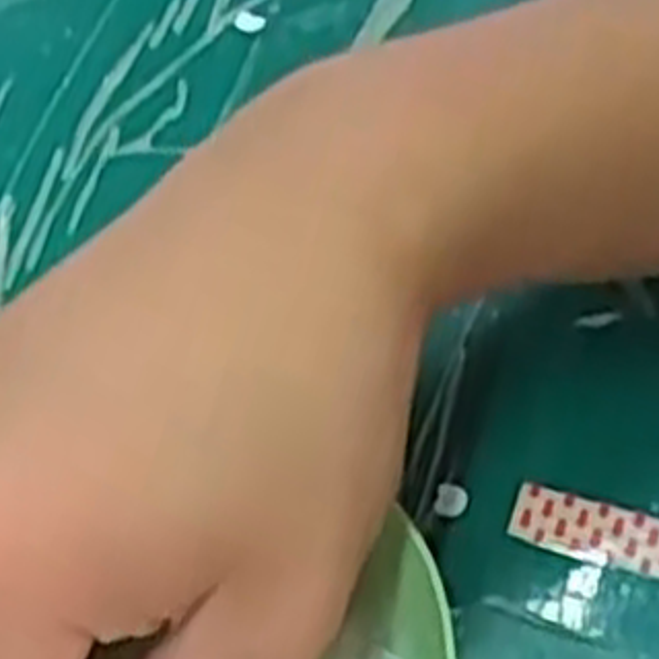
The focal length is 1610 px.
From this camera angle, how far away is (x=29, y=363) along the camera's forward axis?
244 millimetres

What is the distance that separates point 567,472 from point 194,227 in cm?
10.7

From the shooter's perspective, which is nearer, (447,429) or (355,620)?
(355,620)

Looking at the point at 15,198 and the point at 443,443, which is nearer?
the point at 443,443

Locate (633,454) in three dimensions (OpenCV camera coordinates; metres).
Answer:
(0.062, 0.025, 0.328)

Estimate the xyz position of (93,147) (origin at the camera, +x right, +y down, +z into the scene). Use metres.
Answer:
(-0.056, -0.044, 0.383)

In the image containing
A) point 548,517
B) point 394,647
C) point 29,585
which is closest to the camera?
point 29,585

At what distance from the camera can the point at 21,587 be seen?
0.23 metres

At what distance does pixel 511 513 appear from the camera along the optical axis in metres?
0.32

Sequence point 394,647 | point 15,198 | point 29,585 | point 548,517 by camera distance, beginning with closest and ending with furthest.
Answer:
point 29,585 → point 394,647 → point 548,517 → point 15,198

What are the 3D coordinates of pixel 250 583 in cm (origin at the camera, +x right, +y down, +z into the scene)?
(-1.2, 3.7, 23.9)

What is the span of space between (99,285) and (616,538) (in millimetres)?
123

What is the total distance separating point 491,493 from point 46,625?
0.393ft

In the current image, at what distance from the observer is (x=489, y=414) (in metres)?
0.33

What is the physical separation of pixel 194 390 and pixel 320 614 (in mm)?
40

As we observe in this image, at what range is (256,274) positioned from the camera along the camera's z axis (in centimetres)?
24.5

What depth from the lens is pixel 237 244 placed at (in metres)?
0.25

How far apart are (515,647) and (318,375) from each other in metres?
0.09

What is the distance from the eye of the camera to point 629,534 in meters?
0.32

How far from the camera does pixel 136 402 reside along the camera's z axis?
0.23 m

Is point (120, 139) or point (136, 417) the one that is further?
point (120, 139)

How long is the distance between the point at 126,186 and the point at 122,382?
0.485 ft

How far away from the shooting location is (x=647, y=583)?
31.1cm
